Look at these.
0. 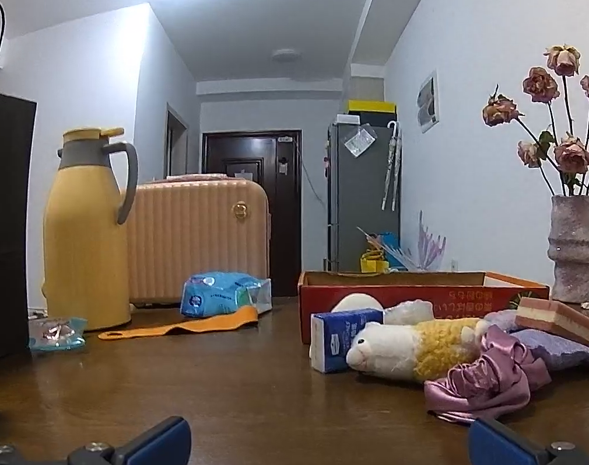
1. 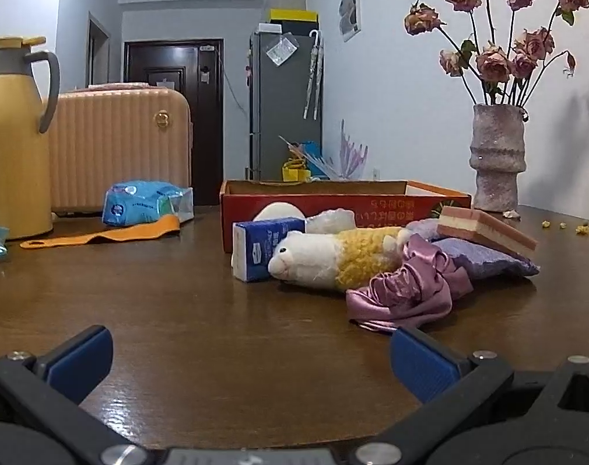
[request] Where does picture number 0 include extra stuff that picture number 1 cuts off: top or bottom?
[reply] top
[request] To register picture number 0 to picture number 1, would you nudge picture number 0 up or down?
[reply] up
